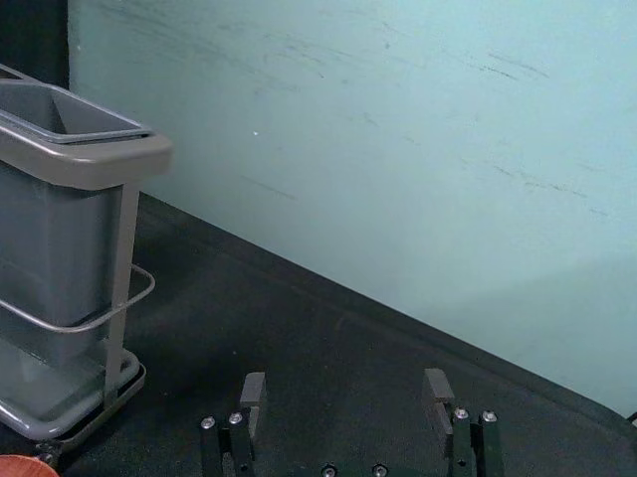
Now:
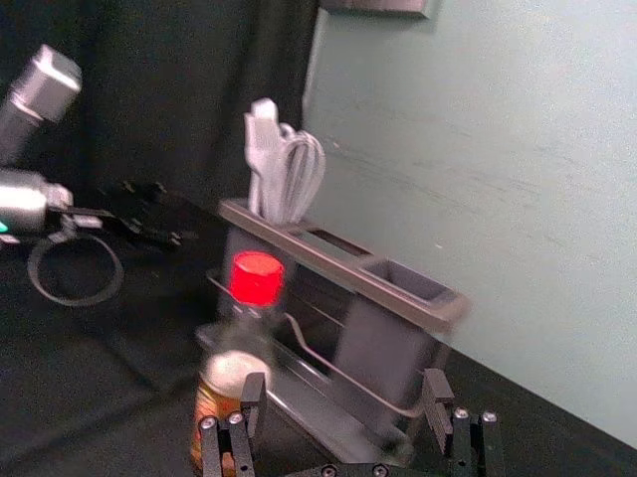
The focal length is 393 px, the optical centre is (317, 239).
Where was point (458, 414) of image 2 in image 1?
on the gripper
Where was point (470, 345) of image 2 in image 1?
[294, 242]
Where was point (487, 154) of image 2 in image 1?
[303, 16]
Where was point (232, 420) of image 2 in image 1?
on the gripper
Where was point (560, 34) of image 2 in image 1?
out of view
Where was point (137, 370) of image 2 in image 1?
out of view
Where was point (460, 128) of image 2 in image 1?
out of view
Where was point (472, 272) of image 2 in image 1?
[292, 162]
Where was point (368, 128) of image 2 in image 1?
out of view
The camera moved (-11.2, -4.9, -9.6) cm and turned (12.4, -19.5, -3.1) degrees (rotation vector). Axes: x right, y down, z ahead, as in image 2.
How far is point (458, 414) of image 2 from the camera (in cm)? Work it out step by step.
Match in image 1: it moves with the camera, so can't triangulate
Estimated depth ≈ 13.7 cm
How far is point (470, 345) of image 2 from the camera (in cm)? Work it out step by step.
Match in image 1: (294, 242)
Lens distortion: small
Without the rotation = (294, 242) rotated by (-12.4, 19.5, 3.1) degrees = (430, 334)
Disparity in x = 430 - 470 = -40 px
Pixels from centre = 430 - 317 = 113 px
Depth = (focal length × move right - pixels from centre × move ahead) / disparity = (393 × (-11.2) - 113 × (-9.6)) / (-40) = (-4401.6 - (-1084.8)) / (-40) = -3316.8 / (-40) = 82.9 cm
